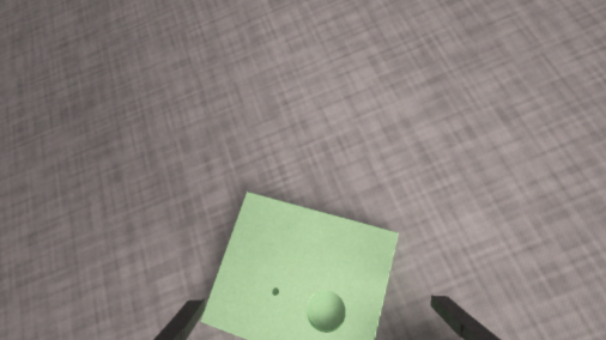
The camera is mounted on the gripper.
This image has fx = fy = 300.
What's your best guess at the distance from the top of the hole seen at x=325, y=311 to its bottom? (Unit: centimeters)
0.7 centimetres
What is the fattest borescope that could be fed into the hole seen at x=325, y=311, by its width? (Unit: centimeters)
2.2 centimetres
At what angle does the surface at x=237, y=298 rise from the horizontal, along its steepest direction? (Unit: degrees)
0 deg
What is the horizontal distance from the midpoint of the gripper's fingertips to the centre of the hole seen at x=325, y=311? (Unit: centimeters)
0.7 centimetres
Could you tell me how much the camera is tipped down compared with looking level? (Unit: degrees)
69 deg
